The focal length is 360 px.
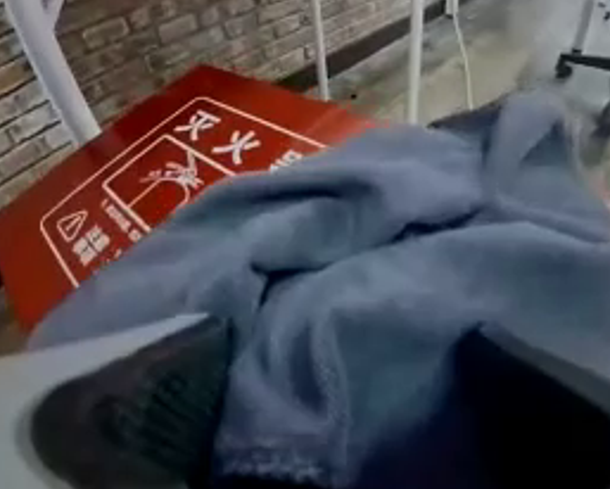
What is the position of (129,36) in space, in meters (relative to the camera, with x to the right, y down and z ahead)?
(-0.444, -0.475, 0.735)

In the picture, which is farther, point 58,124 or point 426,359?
point 58,124

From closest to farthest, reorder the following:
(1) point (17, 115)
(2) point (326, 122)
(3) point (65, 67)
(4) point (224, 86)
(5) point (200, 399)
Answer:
(5) point (200, 399) < (2) point (326, 122) < (4) point (224, 86) < (3) point (65, 67) < (1) point (17, 115)

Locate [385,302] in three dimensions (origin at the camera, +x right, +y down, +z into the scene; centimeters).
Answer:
(2.2, 1.7, 10.0)

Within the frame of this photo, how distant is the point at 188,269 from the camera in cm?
12.2

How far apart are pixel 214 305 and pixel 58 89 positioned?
0.355 meters

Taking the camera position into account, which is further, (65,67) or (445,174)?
(65,67)

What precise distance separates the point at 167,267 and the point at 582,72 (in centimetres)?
167.3

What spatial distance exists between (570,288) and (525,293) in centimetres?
1.5

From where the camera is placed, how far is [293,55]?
3.632 ft

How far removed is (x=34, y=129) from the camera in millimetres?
721

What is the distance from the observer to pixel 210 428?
0.314 ft

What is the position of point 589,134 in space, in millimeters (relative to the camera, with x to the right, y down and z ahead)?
(900, -304, 887)

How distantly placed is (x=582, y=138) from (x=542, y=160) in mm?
1125

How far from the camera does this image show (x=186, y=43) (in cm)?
84.3

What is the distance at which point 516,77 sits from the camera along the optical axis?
112.3 centimetres

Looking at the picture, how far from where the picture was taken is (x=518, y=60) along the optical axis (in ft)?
3.933

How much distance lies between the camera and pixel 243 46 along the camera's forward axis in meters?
0.961

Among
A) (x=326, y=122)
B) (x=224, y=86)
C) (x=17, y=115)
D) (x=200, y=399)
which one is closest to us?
(x=200, y=399)

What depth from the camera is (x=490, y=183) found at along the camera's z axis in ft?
0.339

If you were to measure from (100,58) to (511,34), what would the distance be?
68.45 inches

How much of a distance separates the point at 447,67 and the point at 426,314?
4.673 ft

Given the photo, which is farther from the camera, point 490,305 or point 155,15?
point 155,15
